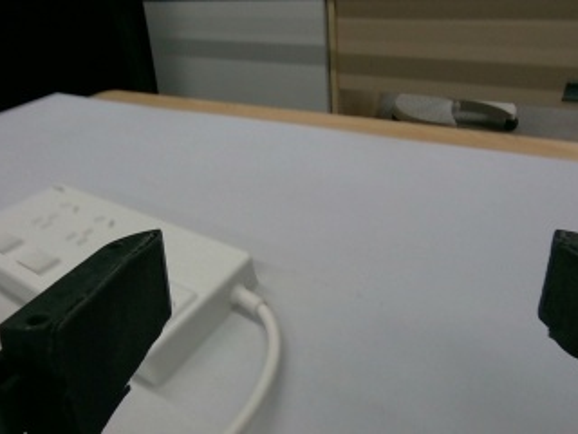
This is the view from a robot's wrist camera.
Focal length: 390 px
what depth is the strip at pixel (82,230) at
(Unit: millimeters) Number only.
285

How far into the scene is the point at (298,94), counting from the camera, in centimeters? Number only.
161.5

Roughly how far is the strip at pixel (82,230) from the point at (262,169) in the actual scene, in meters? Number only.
0.171

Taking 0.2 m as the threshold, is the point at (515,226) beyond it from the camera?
yes

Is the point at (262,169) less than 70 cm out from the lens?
yes

